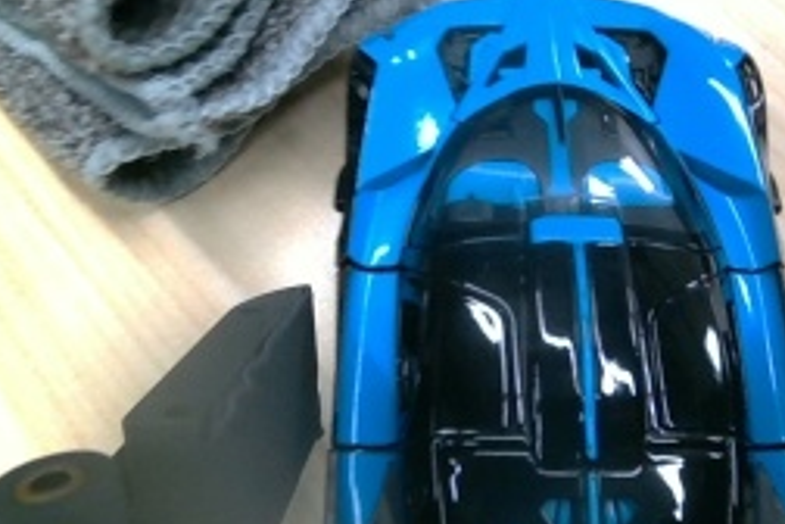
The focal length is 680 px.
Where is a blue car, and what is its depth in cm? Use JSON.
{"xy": [574, 488], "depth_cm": 6.4}
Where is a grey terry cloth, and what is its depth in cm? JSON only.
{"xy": [138, 23], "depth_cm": 11.0}
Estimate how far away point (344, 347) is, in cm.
7.6
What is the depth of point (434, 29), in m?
0.093
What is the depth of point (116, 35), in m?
0.108
